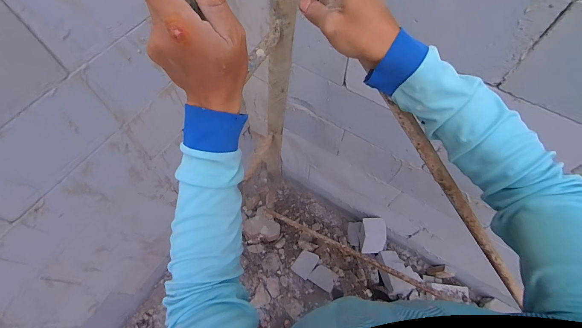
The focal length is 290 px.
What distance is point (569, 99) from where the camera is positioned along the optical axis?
57.7 centimetres

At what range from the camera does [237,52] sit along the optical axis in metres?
0.255

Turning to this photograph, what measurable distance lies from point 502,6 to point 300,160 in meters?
1.083

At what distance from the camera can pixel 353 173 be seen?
1.294m

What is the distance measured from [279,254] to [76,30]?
1.328m

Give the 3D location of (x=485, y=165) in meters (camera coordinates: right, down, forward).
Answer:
(0.222, 0.002, 0.329)

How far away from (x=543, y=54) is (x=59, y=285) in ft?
4.692

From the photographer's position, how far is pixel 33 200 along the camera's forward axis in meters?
0.709

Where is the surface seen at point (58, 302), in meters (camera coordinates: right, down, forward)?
(-0.782, 0.464, 0.970)

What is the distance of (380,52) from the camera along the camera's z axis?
0.972 ft

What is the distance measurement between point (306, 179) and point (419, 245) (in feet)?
2.278

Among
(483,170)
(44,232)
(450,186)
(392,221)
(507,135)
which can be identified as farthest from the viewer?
(392,221)

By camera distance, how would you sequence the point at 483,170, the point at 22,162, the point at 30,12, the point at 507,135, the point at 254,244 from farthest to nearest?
the point at 254,244, the point at 22,162, the point at 30,12, the point at 483,170, the point at 507,135

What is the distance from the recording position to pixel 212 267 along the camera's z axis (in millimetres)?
329

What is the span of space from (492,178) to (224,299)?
13.31 inches

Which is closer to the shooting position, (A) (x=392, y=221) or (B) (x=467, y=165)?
(B) (x=467, y=165)

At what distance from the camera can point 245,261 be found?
1.593m

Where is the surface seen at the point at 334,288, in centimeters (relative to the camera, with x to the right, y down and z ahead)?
(21.9, 62.7, 145.9)

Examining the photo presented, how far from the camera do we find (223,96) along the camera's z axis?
0.906 ft

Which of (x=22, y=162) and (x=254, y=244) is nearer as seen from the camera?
(x=22, y=162)

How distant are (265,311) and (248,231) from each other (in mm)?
418

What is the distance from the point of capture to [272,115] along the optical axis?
68.5 centimetres

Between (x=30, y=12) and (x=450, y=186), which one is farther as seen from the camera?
(x=30, y=12)
